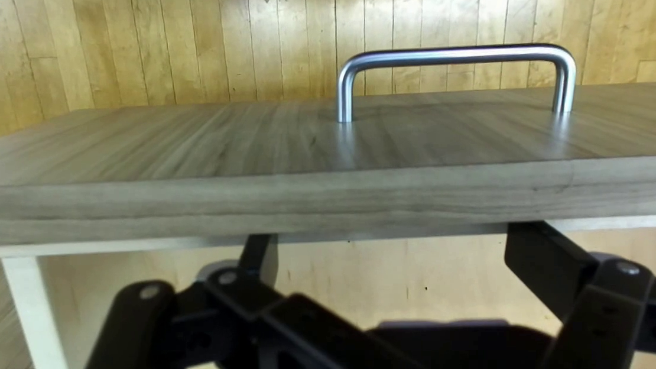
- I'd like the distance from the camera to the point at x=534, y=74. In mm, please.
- 894 mm
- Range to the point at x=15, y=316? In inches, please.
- 15.2 in
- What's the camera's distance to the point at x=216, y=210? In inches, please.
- 5.3 in
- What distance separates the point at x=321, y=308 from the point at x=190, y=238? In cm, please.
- 6.2 cm
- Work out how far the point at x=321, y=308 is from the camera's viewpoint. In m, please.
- 0.094 m
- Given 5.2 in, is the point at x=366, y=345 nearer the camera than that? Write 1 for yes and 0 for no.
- 1
